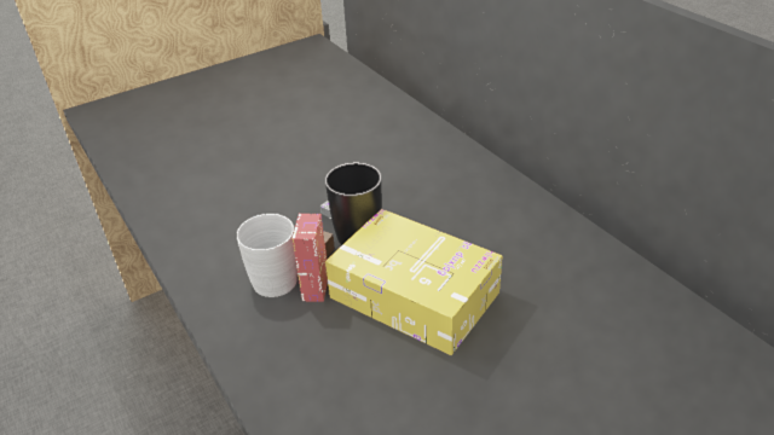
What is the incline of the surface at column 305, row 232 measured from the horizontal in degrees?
1 deg
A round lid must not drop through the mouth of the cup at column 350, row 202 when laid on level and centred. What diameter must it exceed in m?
0.084 m
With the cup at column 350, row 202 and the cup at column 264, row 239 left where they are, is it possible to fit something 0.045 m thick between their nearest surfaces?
yes
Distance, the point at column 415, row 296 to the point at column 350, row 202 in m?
0.203 m
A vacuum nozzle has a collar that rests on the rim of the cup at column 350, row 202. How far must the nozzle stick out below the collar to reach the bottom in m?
0.109 m
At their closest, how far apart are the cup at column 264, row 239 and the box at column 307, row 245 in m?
0.009 m
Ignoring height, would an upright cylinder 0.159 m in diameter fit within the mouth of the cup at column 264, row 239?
no
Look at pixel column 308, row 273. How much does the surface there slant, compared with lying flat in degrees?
90 deg
